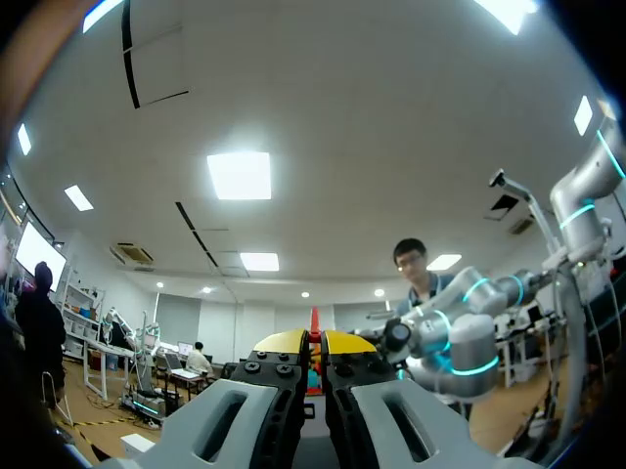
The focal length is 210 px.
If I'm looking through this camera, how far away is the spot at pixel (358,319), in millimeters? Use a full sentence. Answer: The spot at pixel (358,319) is at a depth of 5094 mm.
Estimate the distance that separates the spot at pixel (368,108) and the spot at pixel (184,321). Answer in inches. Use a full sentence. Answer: The spot at pixel (368,108) and the spot at pixel (184,321) sit about 246 in from each other.
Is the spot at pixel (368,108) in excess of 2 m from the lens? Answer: no
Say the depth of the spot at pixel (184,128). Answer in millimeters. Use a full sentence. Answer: In camera coordinates, the spot at pixel (184,128) has a depth of 1296 mm.
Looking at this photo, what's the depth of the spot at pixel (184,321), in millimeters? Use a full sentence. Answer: In this image, the depth of the spot at pixel (184,321) is roughly 4647 mm.
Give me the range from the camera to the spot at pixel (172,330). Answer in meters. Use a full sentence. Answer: The camera sees the spot at pixel (172,330) at a depth of 4.43 m.
